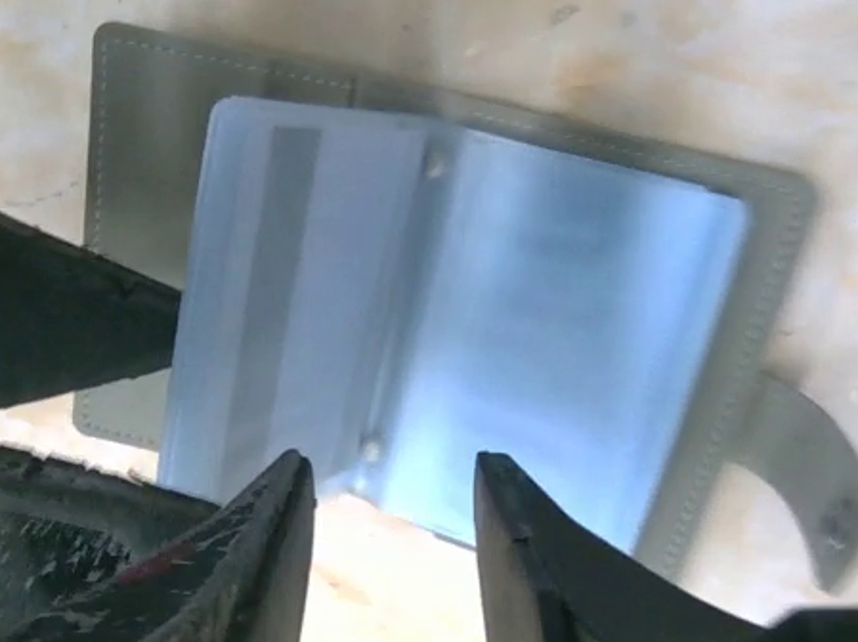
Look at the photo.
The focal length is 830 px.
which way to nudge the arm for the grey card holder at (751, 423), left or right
Right.
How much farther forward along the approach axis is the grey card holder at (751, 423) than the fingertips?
0.024 meters.
